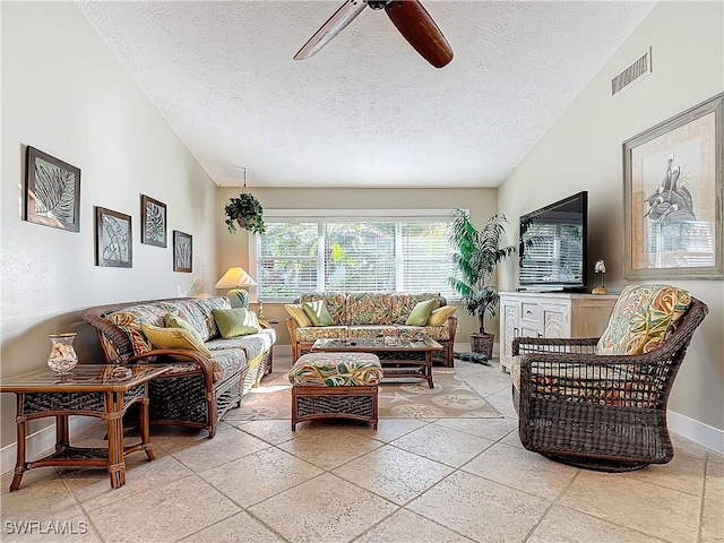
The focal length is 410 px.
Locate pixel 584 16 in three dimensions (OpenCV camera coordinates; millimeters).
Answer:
(1703, -1954, 3123)

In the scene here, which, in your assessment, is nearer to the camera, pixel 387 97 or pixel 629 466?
pixel 629 466

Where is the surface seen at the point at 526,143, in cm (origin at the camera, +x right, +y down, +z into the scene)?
(200, -156, 496)

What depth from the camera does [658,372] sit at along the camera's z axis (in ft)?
7.19

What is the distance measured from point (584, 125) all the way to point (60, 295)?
15.2 ft

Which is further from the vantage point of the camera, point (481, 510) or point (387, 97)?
point (387, 97)

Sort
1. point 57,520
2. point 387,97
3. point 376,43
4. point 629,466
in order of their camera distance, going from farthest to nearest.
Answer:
point 387,97, point 376,43, point 629,466, point 57,520

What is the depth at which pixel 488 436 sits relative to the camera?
2725 millimetres

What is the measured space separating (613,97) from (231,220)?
14.3ft

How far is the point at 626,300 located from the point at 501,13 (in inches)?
89.1

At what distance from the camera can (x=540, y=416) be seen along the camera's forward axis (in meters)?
2.30

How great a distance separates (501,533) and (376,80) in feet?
11.7

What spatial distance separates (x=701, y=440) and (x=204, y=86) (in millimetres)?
4736

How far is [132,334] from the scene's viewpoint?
274cm

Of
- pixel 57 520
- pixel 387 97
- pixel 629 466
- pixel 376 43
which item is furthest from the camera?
pixel 387 97

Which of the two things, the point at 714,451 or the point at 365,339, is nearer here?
the point at 714,451

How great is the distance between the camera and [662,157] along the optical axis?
9.75 feet

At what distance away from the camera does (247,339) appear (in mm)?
3936

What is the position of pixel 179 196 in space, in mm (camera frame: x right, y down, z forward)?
(-2120, -873, 4730)

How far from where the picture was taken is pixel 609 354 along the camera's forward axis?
255cm

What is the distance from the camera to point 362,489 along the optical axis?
2.01m

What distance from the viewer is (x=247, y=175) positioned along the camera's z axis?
575 centimetres

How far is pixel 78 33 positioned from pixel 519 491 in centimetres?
400
